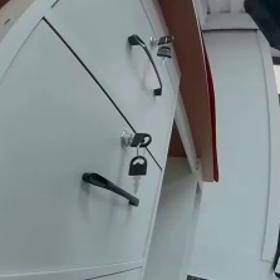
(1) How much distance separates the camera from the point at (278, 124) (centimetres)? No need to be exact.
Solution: 143
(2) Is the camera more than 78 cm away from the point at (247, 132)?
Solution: yes
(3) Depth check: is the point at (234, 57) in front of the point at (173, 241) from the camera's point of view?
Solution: no
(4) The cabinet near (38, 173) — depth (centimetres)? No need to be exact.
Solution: 12
